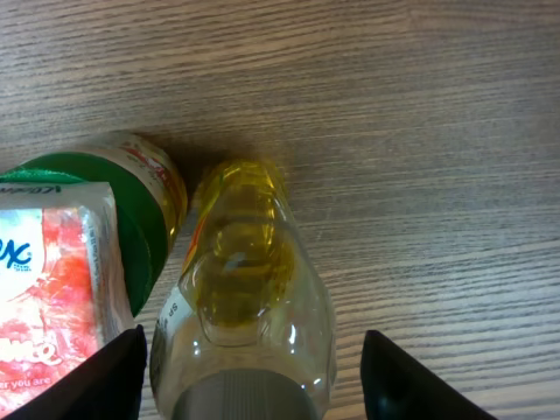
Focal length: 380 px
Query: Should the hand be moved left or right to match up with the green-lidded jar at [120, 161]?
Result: left
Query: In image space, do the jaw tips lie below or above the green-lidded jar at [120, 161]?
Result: below
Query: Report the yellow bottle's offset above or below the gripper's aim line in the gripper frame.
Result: up 0.005 meters
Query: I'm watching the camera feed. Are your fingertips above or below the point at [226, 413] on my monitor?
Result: above
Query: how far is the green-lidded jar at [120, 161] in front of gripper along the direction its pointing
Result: 0.063 meters
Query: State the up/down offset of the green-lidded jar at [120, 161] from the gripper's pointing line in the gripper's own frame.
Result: up 0.029 meters
